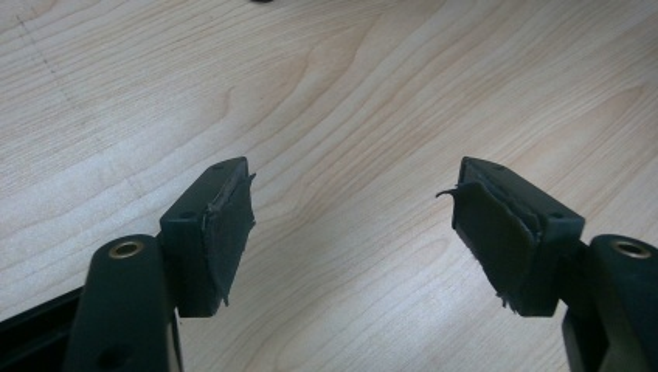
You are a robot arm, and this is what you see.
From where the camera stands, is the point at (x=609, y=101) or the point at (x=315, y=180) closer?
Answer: the point at (x=315, y=180)
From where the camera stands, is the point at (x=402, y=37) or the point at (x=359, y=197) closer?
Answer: the point at (x=359, y=197)
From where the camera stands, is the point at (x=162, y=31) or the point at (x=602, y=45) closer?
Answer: the point at (x=162, y=31)
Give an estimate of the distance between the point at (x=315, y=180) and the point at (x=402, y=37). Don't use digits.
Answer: eleven centimetres
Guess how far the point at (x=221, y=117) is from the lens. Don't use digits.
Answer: eighteen centimetres
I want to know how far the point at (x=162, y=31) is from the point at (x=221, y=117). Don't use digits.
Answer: six centimetres
